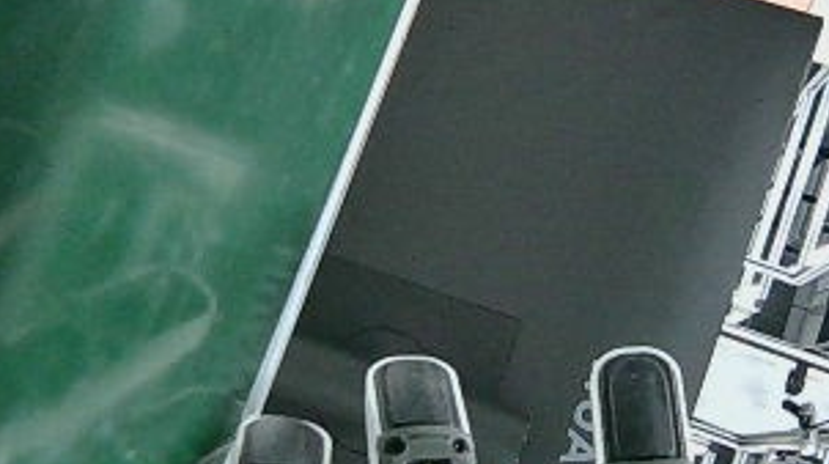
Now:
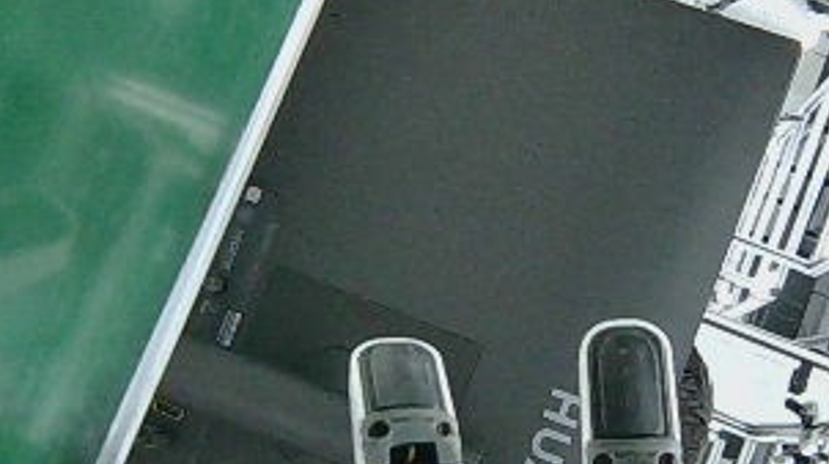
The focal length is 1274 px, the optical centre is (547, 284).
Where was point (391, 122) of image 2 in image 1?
[419, 114]
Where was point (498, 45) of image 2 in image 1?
[521, 36]
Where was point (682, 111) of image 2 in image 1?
[703, 94]
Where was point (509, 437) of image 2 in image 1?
[547, 417]
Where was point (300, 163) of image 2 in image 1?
hidden
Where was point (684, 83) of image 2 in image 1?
[705, 67]
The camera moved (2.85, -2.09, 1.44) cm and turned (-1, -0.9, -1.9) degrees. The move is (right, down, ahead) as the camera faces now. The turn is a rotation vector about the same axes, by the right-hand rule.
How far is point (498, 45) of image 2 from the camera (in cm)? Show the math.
In image 1: (521, 36)
Lens distortion: small
Without the rotation = (521, 36) rotated by (1, 0.9, 1.9) degrees = (550, 12)
Parallax in x = 550 - 498 = 52 px
Pixels from centre = 550 - 547 = 3 px
Depth = (focal length · move right - pixels from centre · move ahead) / parallax = (1274 · 2.85 - 3 · 1.44) / 52 = (3630.9 - 4.32) / 52 = 3626.58 / 52 = 69.7 cm
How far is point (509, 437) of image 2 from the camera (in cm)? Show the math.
In image 1: (547, 417)
Lens distortion: small
Without the rotation = (547, 417) rotated by (1, 0.9, 1.9) degrees = (563, 395)
Parallax in x = 563 - 509 = 54 px
Pixels from centre = 563 - 547 = 16 px
Depth = (focal length · move right - pixels from centre · move ahead) / parallax = (1274 · 2.85 - 16 · 1.44) / 54 = (3630.9 - 23.04) / 54 = 3607.86 / 54 = 66.8 cm
